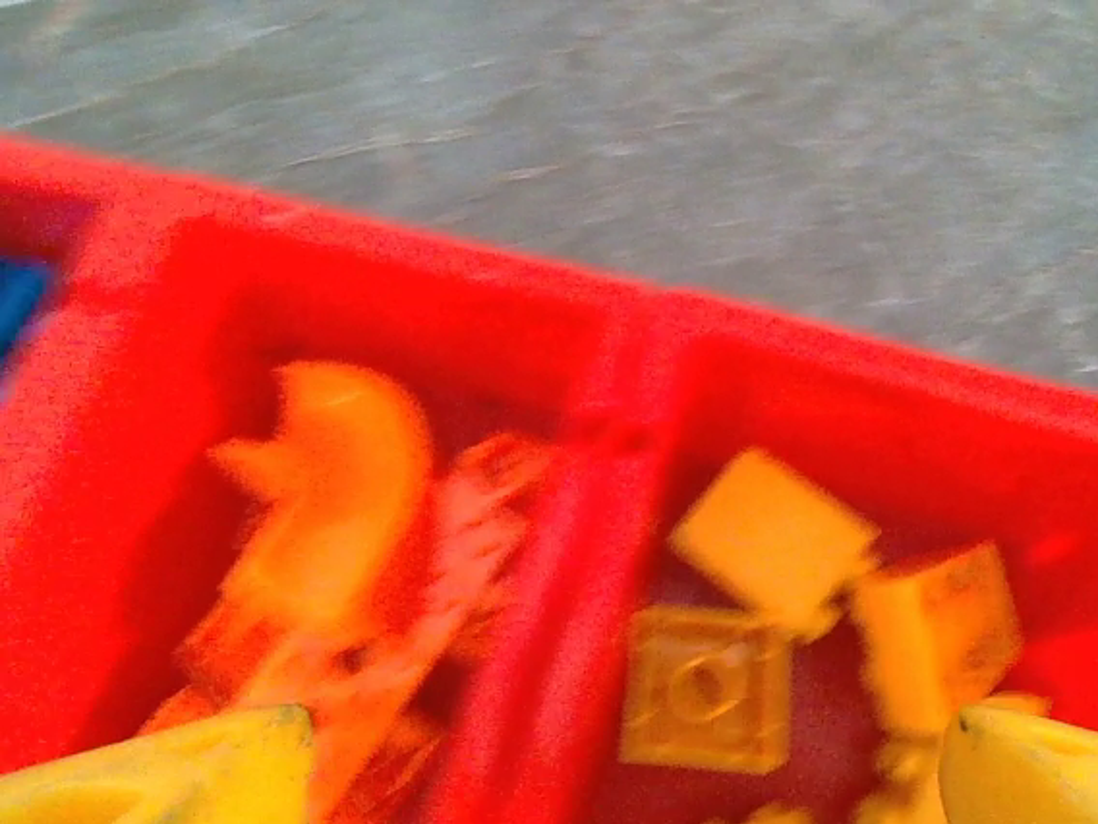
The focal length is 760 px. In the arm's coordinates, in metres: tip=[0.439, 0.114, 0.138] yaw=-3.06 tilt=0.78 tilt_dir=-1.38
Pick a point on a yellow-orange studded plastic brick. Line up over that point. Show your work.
Yellow-orange studded plastic brick: at (710, 668)
Going straight down, the gripper lands at: (664, 729)
Error right in the picture ≈ 0.011 m
Error up in the picture ≈ 0.013 m
Picture right, in the arm's axes = (cos(yaw), sin(yaw)) = (cos(-3.06), sin(-3.06)) = (-0.997, -0.082)
Picture up, in the arm's axes = (-sin(yaw), cos(yaw)) = (0.082, -0.997)
Move = error right · picture right + error up · picture up = 0.011 · (-0.997, -0.082) + 0.013 · (0.082, -0.997) = (-0.010, -0.014) m
Target = tip + move = (0.439, 0.114) + (-0.010, -0.014) = (0.429, 0.100) m
Distance to move = √((-0.010)² + (-0.014)²) = 0.017 m
Lined up to begin with (within 0.02 m)? 0.017 < 0.02, so yes
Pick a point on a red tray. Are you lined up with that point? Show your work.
Red tray: at (196, 285)
Going straight down, the gripper lands at: (664, 729)
Error right in the picture ≈ -0.108 m
Error up in the picture ≈ 0.099 m
Picture right, in the arm's axes = (cos(yaw), sin(yaw)) = (cos(-3.06), sin(-3.06)) = (-0.997, -0.082)
Picture up, in the arm's axes = (-sin(yaw), cos(yaw)) = (0.082, -0.997)
Move = error right · picture right + error up · picture up = -0.108 · (-0.997, -0.082) + 0.099 · (0.082, -0.997) = (0.116, -0.090) m
Target = tip + move = (0.439, 0.114) + (0.116, -0.090) = (0.555, 0.024) m
Distance to move = √(0.116² + (-0.090)²) = 0.147 m
Lined up (within 0.02 m)? 0.147 ≥ 0.02, so no
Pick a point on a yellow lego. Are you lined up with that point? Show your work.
Yellow lego: at (766, 532)
Going straight down, the gripper lands at: (664, 729)
Error right in the picture ≈ 0.026 m
Error up in the picture ≈ 0.045 m
Picture right, in the arm's axes = (cos(yaw), sin(yaw)) = (cos(-3.06), sin(-3.06)) = (-0.997, -0.082)
Picture up, in the arm's axes = (-sin(yaw), cos(yaw)) = (0.082, -0.997)
Move = error right · picture right + error up · picture up = 0.026 · (-0.997, -0.082) + 0.045 · (0.082, -0.997) = (-0.022, -0.047) m
Target = tip + move = (0.439, 0.114) + (-0.022, -0.047) = (0.417, 0.067) m
Distance to move = √((-0.022)² + (-0.047)²) = 0.052 m
Lined up (within 0.02 m)? 0.052 ≥ 0.02, so no
